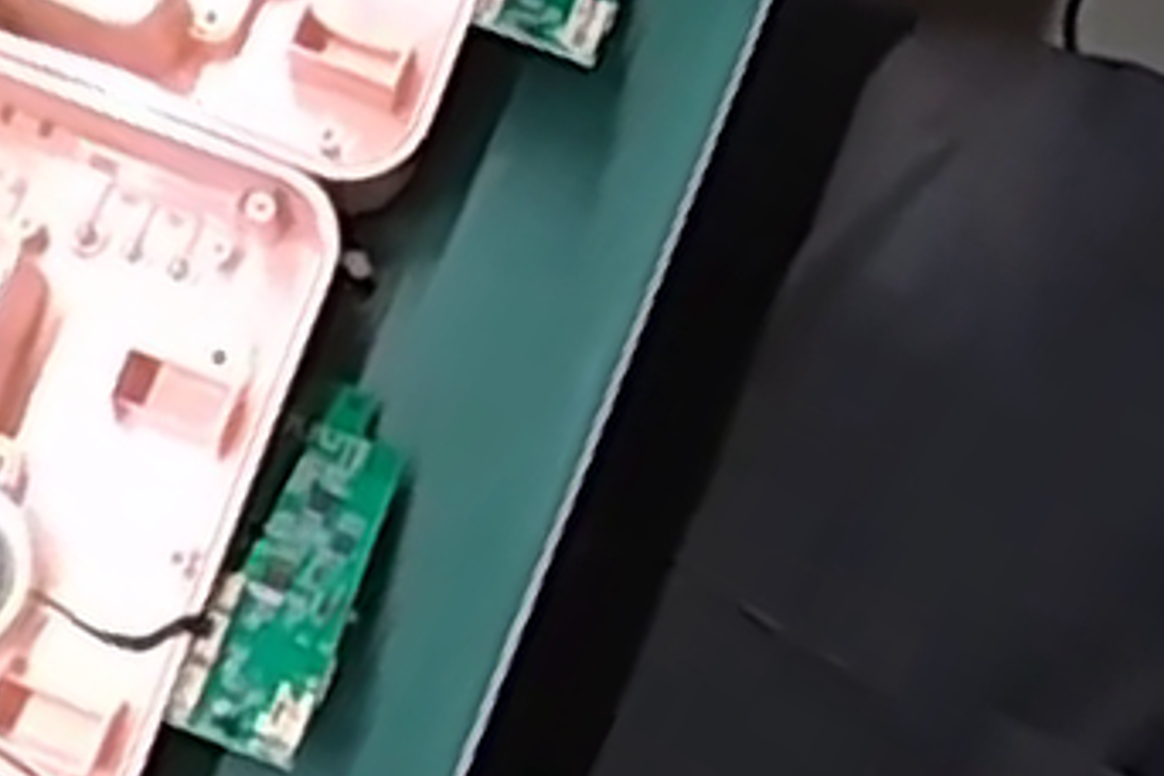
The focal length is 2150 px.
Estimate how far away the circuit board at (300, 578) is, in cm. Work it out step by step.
Edges: (375, 401), (225, 752)
Real span ≈ 6.4 cm
Apparent span = √((375 - 225)² + (752 - 401)²) = 382 px
Distance from the camera = focal length · real span / apparent span = 2150 · 6.4 / 382 = 36.0 cm
